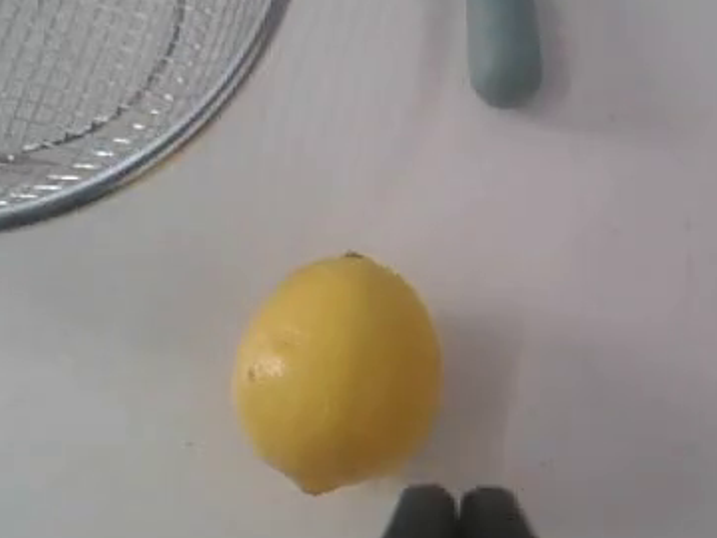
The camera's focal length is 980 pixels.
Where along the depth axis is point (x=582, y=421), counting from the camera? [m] 0.305 meters, roughly.
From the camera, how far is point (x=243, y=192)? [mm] It's 330 millimeters away.
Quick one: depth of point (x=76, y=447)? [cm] That's 31.4 centimeters.
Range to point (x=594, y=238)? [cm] Roughly 31.9 centimeters from the viewpoint.
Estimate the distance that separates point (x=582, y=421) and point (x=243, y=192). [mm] I get 133 millimeters.
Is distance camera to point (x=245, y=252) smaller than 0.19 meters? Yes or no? no
